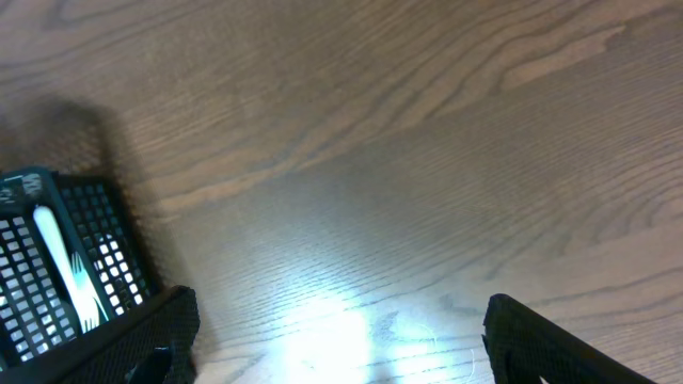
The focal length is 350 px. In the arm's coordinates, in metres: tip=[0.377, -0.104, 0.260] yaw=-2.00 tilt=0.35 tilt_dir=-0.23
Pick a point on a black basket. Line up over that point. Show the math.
Black basket: at (38, 319)
Where the gripper would land: (358, 201)
Error right in the picture: about -0.336 m
Error up in the picture: about -0.126 m
Picture right, in the arm's axes = (cos(yaw), sin(yaw)) = (cos(-2.00), sin(-2.00)) = (-0.416, -0.909)
Picture up, in the arm's axes = (-sin(yaw), cos(yaw)) = (0.909, -0.416)
Move = error right * picture right + error up * picture up = -0.336 * (-0.416, -0.909) + (-0.126) * (0.909, -0.416) = (0.025, 0.358) m
New position = tip + move = (0.377, -0.104) + (0.025, 0.358) = (0.402, 0.254) m
Distance to move = sqrt(0.025^2 + 0.358^2) = 0.359 m
Lined up before moving (within 0.02 m)? 0.359 >= 0.02, so no
